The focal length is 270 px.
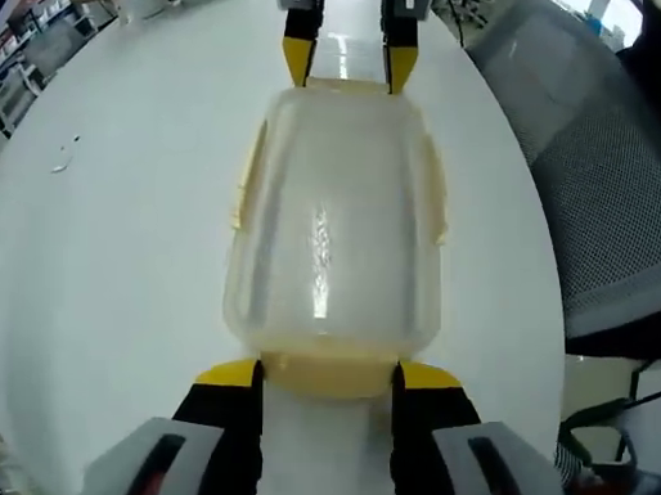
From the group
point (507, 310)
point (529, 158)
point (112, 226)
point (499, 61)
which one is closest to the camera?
point (507, 310)

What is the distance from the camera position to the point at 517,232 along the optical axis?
0.197 m

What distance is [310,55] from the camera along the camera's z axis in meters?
0.154

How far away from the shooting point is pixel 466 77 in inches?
10.98

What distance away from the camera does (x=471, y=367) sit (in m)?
0.160

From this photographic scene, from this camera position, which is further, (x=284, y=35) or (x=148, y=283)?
(x=148, y=283)

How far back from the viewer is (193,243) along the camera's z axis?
0.192m

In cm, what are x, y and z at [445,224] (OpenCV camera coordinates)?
(8.9, -1.7, 19.8)

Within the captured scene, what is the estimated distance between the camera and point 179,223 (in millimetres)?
198

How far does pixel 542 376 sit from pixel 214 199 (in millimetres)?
307

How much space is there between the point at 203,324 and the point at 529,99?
1.434 ft

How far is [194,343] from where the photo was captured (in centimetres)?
16.5

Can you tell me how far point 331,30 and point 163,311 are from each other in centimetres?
42.1

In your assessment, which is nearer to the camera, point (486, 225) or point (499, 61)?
point (486, 225)

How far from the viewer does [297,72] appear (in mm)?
163

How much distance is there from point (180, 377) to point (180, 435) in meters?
0.130

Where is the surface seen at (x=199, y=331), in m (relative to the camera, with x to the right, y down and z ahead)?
(-0.091, 0.059, 0.169)

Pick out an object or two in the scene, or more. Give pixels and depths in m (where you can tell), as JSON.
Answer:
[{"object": "clear plastic food container", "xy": [335, 233]}, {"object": "mesh chair", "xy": [617, 214]}, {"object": "white table", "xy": [142, 201], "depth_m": 0.206}, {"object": "pale yellow latch", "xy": [332, 373], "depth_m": 0.114}]
